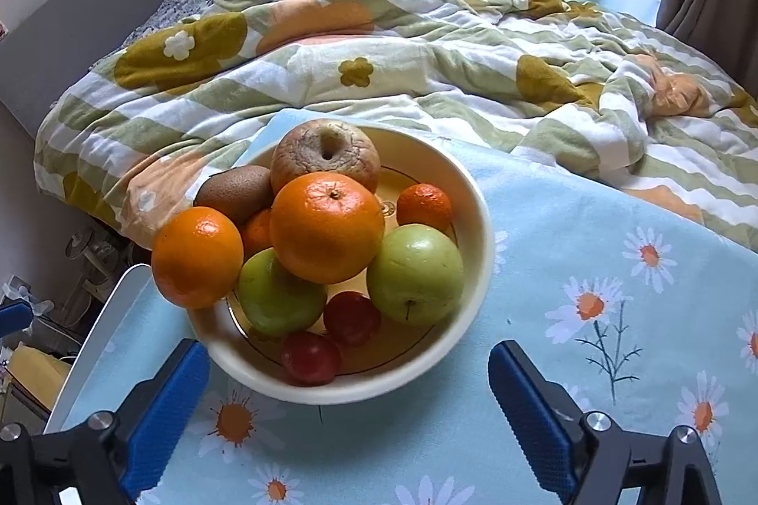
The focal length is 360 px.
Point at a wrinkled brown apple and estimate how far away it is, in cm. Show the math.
Location: (323, 145)
Opposite edges: (273, 155), (378, 155)
Apparent size = 378 - 273 = 105 px
True size ~ 6.6 cm
Depth = focal length * true size / apparent size = 360 * 6.6 / 105 = 22.6 cm
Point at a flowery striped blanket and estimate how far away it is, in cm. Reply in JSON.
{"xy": [467, 52], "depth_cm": 58.7}
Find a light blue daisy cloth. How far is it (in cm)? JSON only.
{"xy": [402, 498], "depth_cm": 16.5}
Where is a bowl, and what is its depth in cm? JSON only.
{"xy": [231, 342], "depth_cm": 21.2}
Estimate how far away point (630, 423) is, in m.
0.152
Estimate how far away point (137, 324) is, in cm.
24.8
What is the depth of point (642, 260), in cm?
20.2
